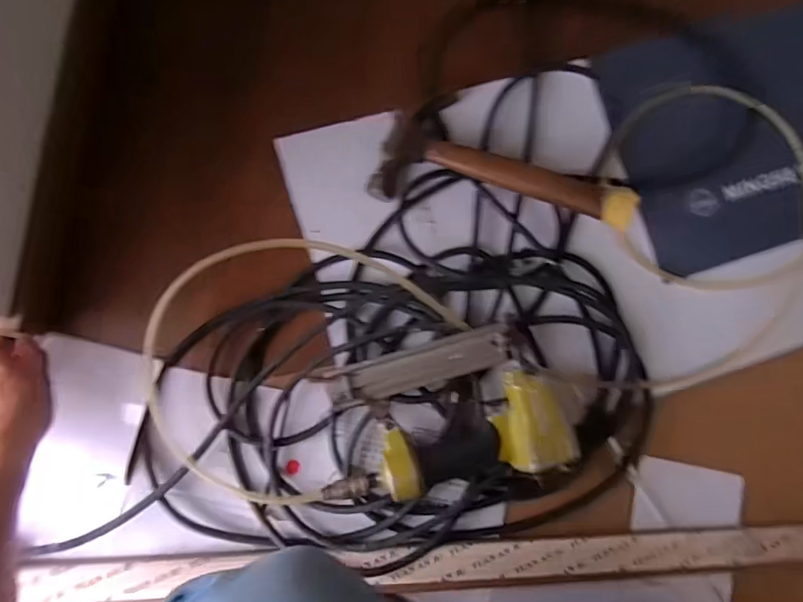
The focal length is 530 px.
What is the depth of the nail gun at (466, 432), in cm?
56.7
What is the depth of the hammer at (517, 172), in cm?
61.2
